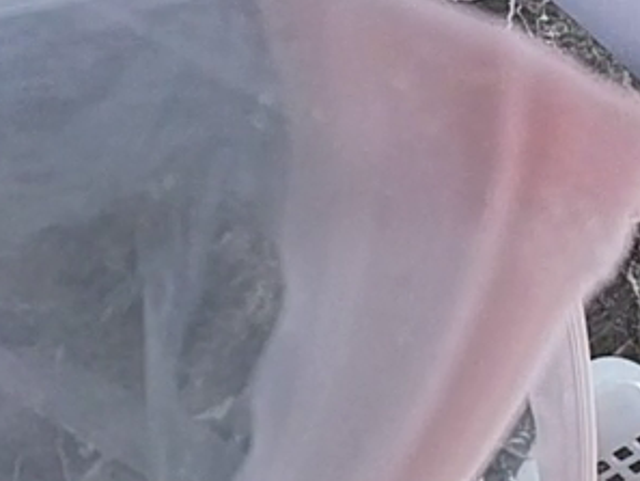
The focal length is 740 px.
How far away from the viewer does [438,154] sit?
0.152 m

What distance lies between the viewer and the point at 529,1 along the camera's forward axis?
2.010 ft

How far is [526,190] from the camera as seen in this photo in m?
0.148

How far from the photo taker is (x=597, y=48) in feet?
2.037
